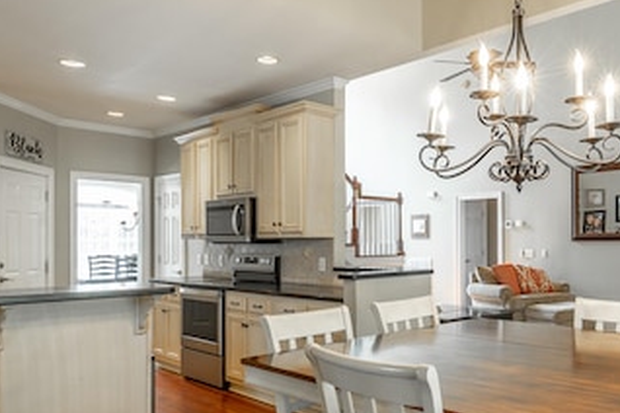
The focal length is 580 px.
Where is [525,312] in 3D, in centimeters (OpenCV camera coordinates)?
(284, 140, 716)

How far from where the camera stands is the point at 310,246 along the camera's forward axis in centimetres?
510

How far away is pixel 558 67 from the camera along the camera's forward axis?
820 cm

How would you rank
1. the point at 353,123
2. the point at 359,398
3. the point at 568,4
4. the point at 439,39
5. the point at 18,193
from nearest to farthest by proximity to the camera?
the point at 359,398 < the point at 568,4 < the point at 439,39 < the point at 18,193 < the point at 353,123

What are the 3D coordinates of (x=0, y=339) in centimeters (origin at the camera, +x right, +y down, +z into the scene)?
(-131, 59, 268)

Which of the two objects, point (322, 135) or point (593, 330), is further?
point (322, 135)

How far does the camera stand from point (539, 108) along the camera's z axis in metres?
8.55

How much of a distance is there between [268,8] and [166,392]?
3.32 meters

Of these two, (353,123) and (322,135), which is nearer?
(322,135)

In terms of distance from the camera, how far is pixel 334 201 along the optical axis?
481 cm

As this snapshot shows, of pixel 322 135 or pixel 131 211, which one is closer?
pixel 322 135

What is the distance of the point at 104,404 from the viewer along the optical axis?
2.97 m

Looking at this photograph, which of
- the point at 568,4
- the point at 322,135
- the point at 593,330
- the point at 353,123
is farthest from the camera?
the point at 353,123

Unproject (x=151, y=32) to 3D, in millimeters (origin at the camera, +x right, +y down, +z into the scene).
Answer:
(-965, -1085, 3926)

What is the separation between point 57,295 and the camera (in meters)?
2.77

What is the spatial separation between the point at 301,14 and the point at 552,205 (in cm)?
612

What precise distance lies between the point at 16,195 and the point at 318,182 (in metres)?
3.00

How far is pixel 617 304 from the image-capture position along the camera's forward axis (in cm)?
249

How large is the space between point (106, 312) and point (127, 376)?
35 centimetres

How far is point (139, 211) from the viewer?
7.31 meters

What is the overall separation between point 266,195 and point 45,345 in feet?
8.25

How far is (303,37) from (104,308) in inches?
81.4

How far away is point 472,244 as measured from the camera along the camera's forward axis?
9770mm
